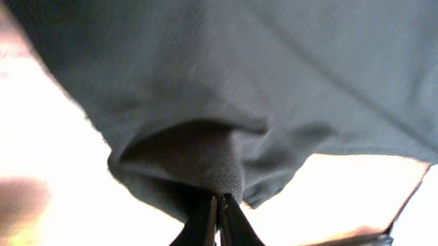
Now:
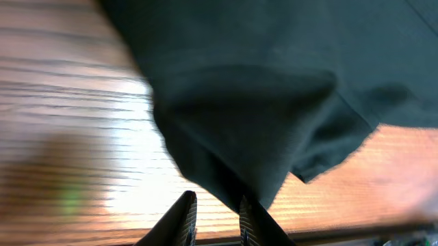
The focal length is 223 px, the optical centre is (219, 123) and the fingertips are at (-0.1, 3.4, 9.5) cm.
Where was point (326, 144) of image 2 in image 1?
[264, 176]
